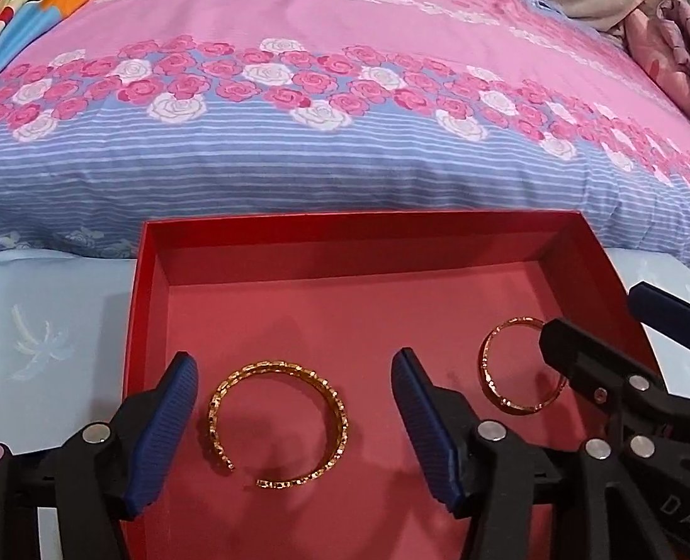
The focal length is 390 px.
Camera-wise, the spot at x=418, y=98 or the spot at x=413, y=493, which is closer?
The spot at x=413, y=493.
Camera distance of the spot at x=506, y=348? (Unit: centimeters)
About 19.8 centimetres.
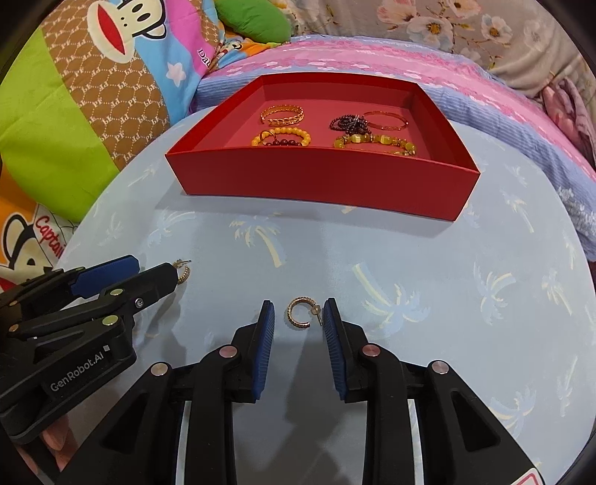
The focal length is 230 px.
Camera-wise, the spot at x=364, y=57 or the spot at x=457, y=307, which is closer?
The spot at x=457, y=307.
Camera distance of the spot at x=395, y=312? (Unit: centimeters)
About 12.1 centimetres.
